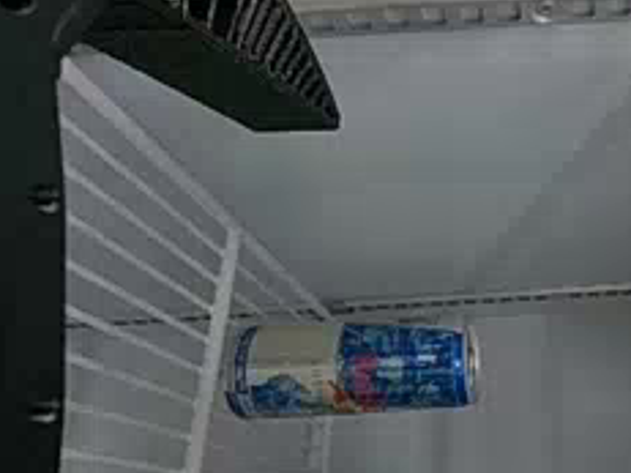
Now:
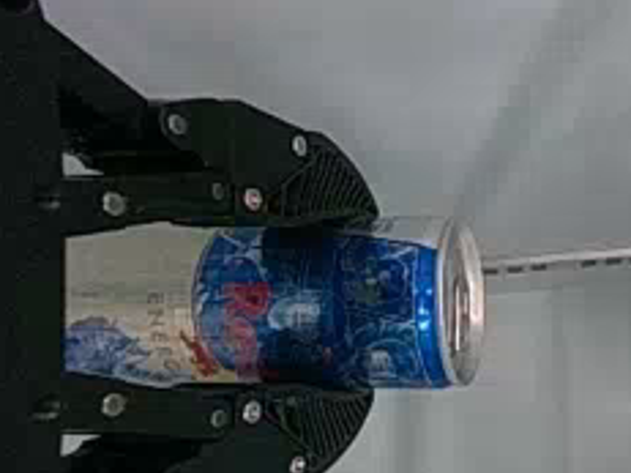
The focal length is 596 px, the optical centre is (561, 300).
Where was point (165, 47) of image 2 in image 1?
[342, 173]
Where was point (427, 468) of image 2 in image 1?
[456, 446]
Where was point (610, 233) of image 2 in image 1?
[591, 277]
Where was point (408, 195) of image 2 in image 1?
[458, 251]
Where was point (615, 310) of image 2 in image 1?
[594, 331]
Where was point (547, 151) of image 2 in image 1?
[554, 227]
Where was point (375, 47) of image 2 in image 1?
[462, 174]
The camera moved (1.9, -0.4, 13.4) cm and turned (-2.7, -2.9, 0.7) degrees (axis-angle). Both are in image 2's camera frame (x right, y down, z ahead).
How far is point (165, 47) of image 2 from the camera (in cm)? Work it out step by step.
Same point in image 1: (342, 173)
Lens distortion: small
Corrected for the turn = (342, 173) rotated by (2.7, 2.9, -0.7) degrees = (372, 148)
Shift in x = 372 − 165 = 207 px
Pixels from centre = 372 − 561 = -189 px
Depth = (focal length × move right − pixels from centre × move ahead) ÷ shift = (596 × 1.9 − (-189) × 13.4) ÷ 207 = (1132.4 − (-2532.6)) ÷ 207 = 3665 ÷ 207 = 17.7 cm
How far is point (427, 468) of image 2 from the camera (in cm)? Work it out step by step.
Same point in image 1: (456, 446)
Lens distortion: small
Corrected for the turn = (456, 446) rotated by (2.7, 2.9, -0.7) degrees = (489, 417)
Shift in x = 489 − 427 = 62 px
Pixels from centre = 489 − 561 = -72 px
Depth = (focal length × move right − pixels from centre × move ahead) ÷ shift = (596 × 1.9 − (-72) × 13.4) ÷ 62 = (1132.4 − (-964.8)) ÷ 62 = 2097.2 ÷ 62 = 33.8 cm
